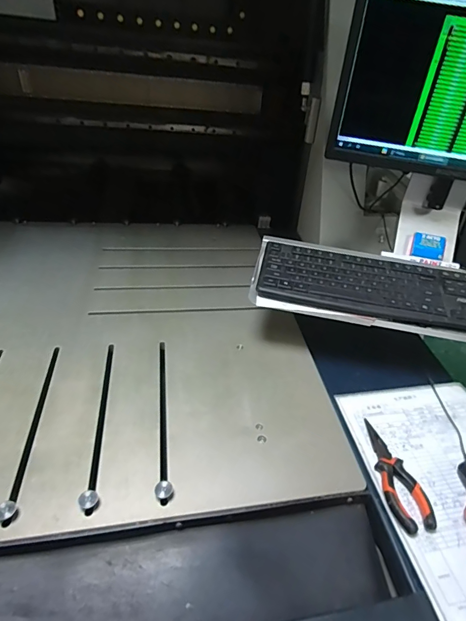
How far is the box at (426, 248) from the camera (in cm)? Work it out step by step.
Opposite edges: (409, 242), (445, 249)
Physical span across the line of sight: about 6.7 cm
Span in the image = sqrt((445 - 409)^2 + (249 - 242)^2) = 37 px
Focal length: about 400 px
Depth = focal length * physical span / span in the image = 400 * 6.7 / 37 = 72.4 cm
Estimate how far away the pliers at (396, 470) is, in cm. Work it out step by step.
Opposite edges: (363, 420), (431, 532)
Physical span across the line of sight: about 16.6 cm
Span in the image = sqrt((431 - 363)^2 + (532 - 420)^2) = 131 px
Depth = focal length * physical span / span in the image = 400 * 16.6 / 131 = 50.7 cm
